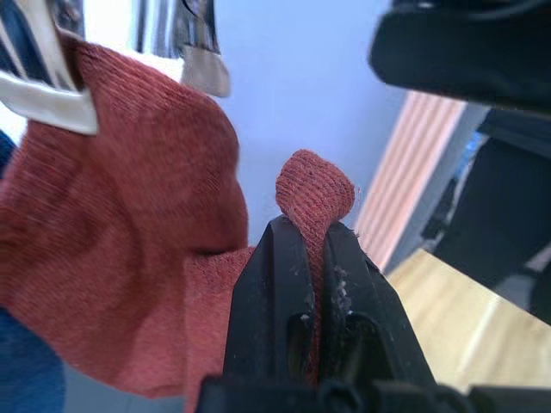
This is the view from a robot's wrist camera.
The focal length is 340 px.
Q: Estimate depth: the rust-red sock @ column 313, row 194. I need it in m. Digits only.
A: 0.084
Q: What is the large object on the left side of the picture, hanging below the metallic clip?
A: It is a knitted fabric item that resembles a sock.
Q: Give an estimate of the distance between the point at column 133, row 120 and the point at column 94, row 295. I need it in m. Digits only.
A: 0.059
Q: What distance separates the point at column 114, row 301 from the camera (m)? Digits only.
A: 0.105
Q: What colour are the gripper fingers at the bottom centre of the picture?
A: Black
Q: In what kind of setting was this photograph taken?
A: An indoor room
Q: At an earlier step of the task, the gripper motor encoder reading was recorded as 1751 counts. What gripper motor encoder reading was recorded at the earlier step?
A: The recorded gripper motor encoder reading was 1751 counts.
